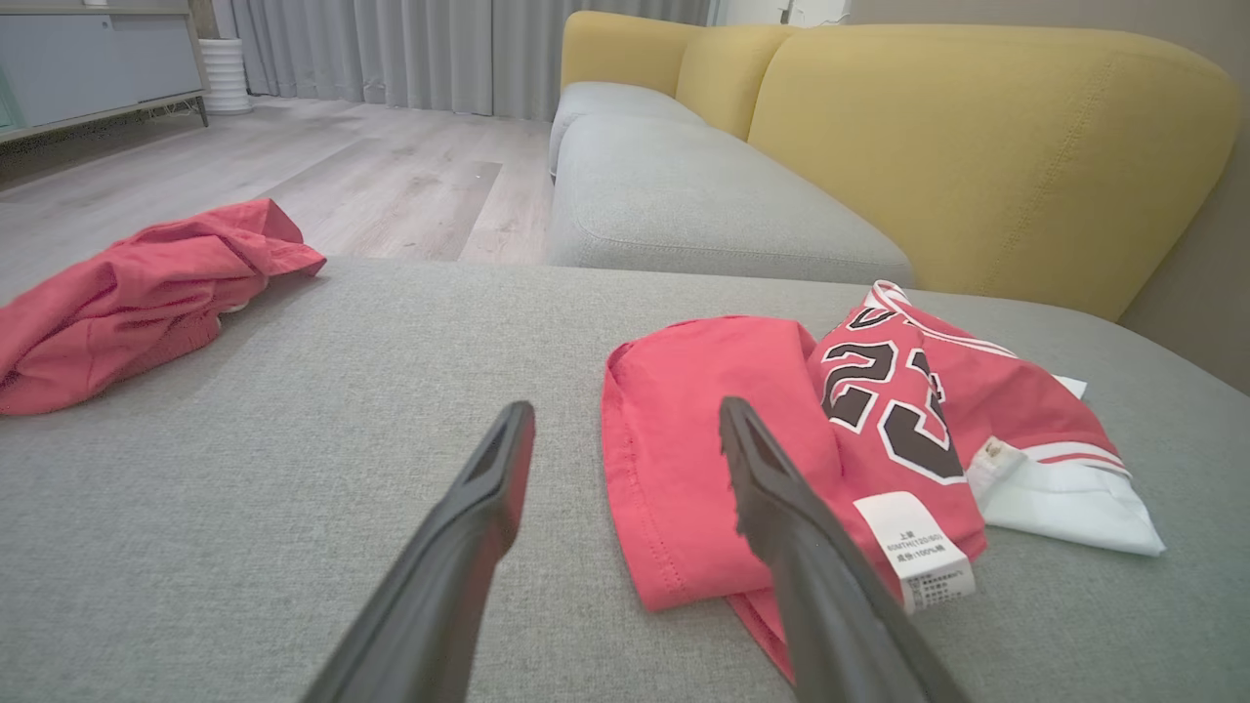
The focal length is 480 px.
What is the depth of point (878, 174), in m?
0.912
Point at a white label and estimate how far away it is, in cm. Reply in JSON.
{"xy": [931, 564], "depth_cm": 16.7}
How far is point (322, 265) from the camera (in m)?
0.397
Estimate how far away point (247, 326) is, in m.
0.320
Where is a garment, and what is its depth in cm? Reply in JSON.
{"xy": [123, 310], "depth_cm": 24.1}
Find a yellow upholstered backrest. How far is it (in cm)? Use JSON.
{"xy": [1021, 144], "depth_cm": 63.0}
